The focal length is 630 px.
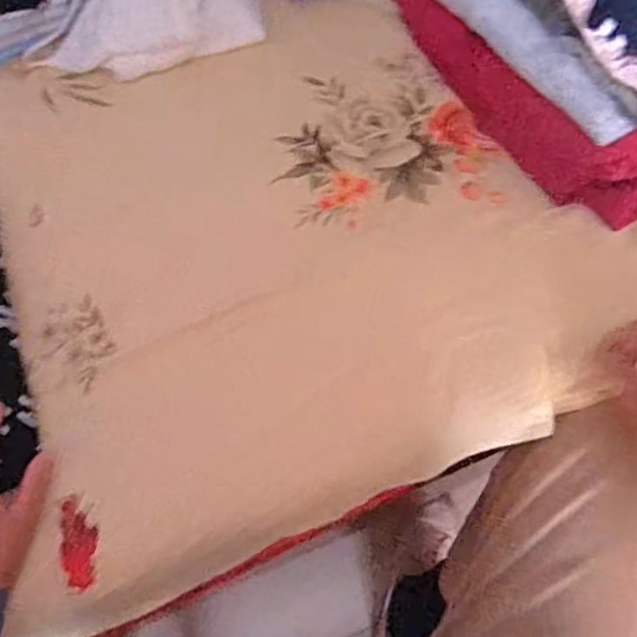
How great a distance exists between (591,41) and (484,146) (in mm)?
140

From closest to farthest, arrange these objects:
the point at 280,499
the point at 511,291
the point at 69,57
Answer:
the point at 280,499 → the point at 511,291 → the point at 69,57

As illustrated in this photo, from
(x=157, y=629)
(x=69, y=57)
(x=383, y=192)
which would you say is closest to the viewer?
(x=383, y=192)

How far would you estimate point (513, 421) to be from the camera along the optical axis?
20.94 inches

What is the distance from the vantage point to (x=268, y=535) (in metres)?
0.514

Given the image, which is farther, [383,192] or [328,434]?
[383,192]

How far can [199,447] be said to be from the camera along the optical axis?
1.716 feet

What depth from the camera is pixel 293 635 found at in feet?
2.918

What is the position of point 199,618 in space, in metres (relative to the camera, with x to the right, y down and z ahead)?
(-0.169, 0.427, 0.880)

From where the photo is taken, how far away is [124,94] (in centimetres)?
70.6

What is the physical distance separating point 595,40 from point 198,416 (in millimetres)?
446

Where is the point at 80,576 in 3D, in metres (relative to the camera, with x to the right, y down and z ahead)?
(-0.187, 0.203, 0.483)

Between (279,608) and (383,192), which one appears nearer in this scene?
(383,192)

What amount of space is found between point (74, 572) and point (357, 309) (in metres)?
0.317

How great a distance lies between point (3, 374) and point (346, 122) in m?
0.414

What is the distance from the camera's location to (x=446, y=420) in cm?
53.3

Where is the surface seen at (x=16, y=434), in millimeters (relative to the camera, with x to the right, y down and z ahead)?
(-251, 98, 513)

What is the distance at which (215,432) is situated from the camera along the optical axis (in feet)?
1.733

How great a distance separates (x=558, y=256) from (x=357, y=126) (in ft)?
0.794

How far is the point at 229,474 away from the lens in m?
0.513

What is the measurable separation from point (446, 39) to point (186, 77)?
0.925 feet

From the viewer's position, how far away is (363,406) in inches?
21.12

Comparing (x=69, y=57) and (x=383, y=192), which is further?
(x=69, y=57)
